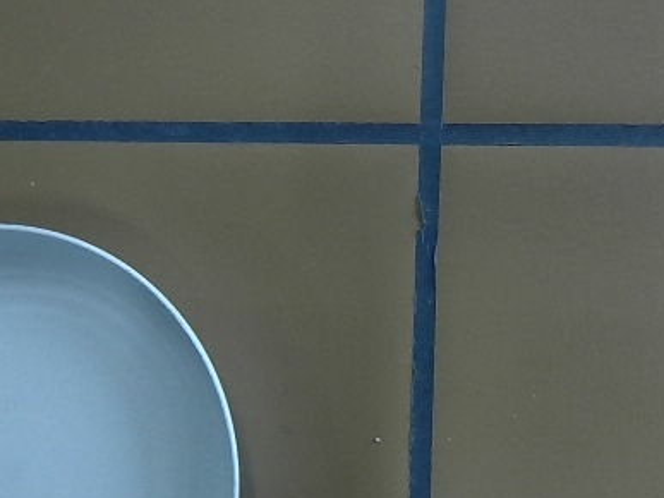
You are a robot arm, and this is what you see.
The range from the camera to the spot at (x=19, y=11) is 40 cm.
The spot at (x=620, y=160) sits 35 cm from the camera.
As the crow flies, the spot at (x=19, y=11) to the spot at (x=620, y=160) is 30 cm.
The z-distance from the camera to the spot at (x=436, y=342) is 36 cm.
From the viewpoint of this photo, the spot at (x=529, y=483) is 36 cm away.
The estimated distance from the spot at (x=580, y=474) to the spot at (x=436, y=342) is 9 cm.
